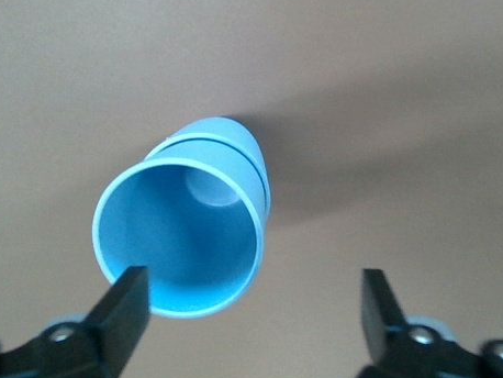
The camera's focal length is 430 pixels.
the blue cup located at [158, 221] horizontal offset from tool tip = Left 7 centimetres
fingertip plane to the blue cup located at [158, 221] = 9 centimetres
